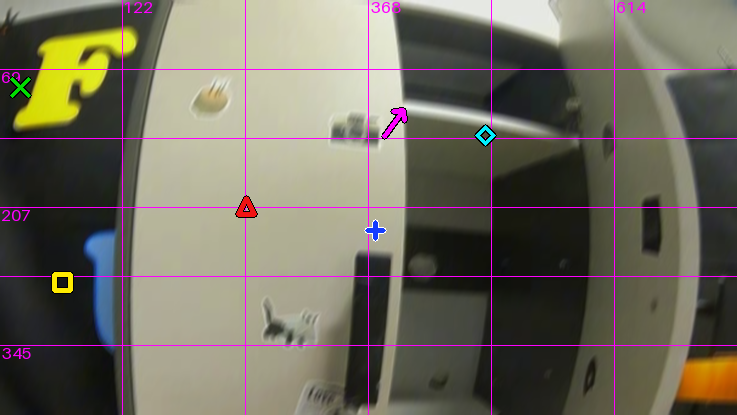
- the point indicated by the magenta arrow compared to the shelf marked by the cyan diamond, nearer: the point indicated by the magenta arrow
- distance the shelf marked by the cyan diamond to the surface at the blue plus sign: 22.3cm
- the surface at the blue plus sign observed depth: 35.3cm
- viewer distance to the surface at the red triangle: 33.6cm
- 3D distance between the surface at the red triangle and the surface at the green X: 83.9cm
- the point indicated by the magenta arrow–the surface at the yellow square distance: 74.7cm
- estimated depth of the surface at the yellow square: 60.7cm
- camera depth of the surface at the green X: 62.4cm
